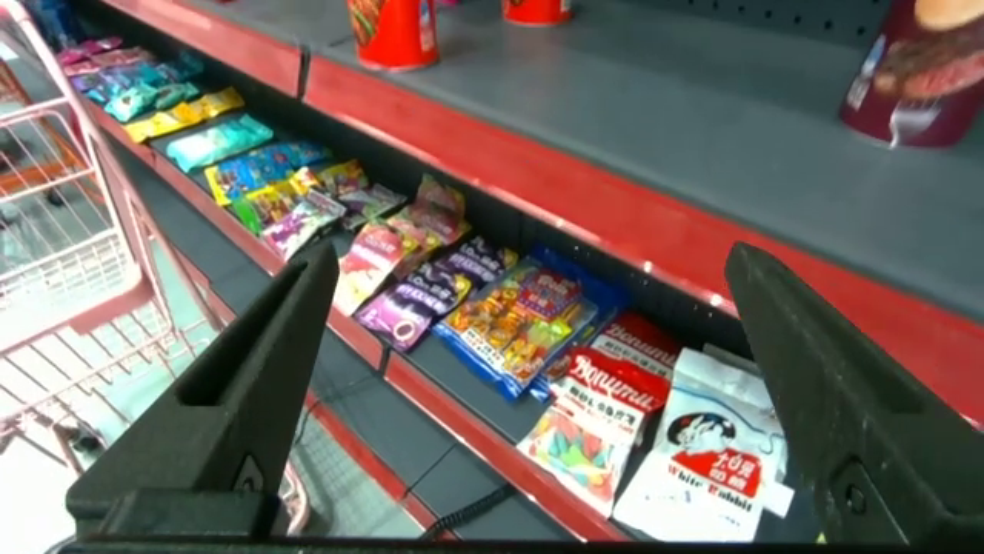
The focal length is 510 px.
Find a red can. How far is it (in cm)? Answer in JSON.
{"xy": [394, 25], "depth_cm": 35.3}
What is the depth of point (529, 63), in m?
0.398
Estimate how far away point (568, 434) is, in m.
0.596
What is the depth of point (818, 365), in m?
0.090
